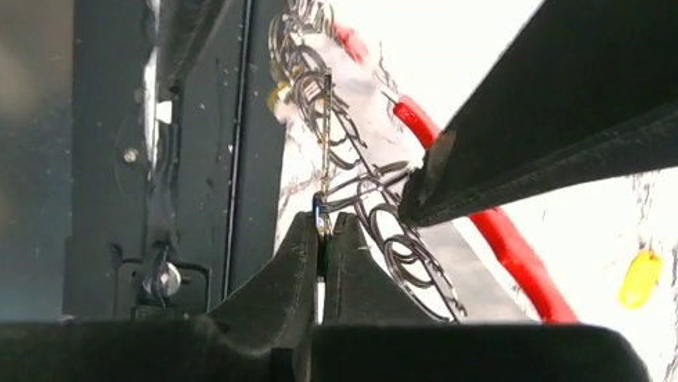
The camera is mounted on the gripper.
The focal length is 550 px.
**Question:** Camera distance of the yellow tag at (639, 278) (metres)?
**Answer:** 0.410

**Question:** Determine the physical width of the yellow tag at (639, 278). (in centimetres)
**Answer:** 2.6

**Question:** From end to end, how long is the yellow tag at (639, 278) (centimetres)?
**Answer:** 5.0

